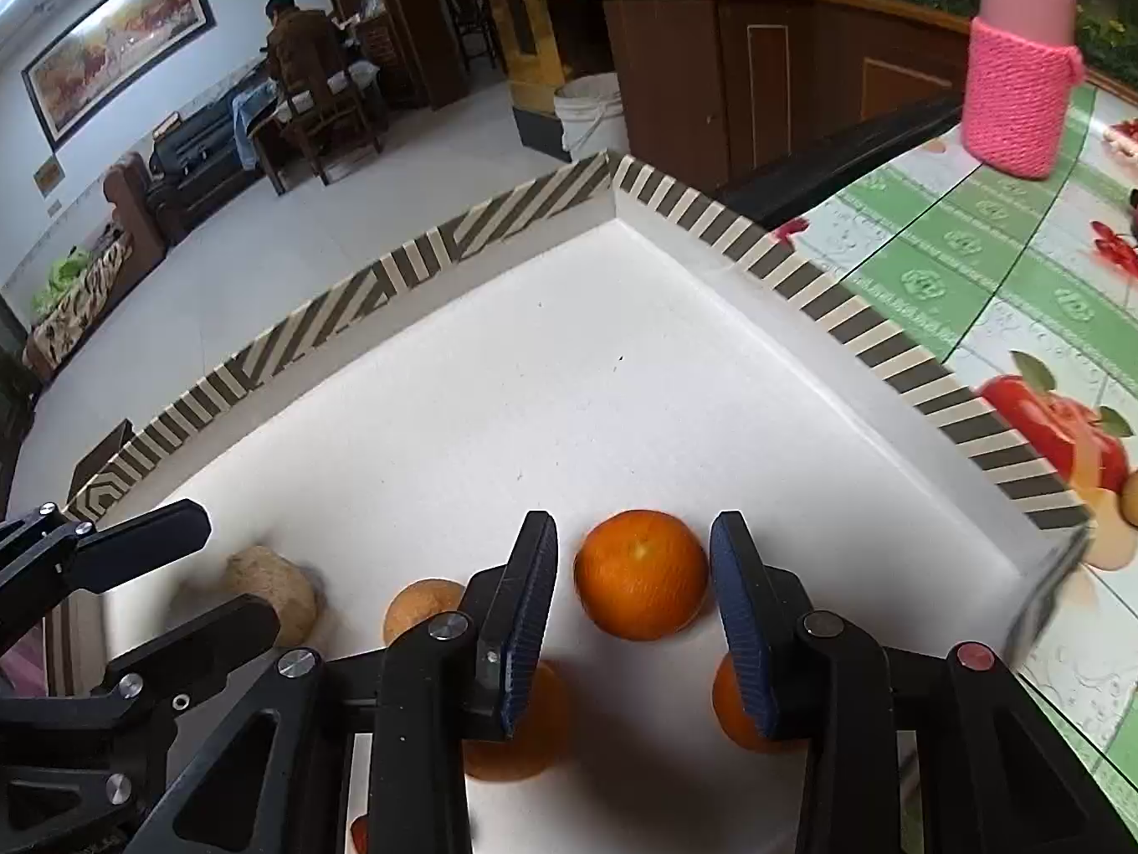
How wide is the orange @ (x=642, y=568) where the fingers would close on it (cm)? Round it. approx. 3 cm
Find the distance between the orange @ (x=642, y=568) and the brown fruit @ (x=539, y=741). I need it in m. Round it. approx. 0.05 m
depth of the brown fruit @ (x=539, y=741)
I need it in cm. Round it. approx. 9 cm
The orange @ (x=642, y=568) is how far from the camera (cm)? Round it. approx. 11 cm
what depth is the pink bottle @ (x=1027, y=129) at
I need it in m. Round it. approx. 0.22 m
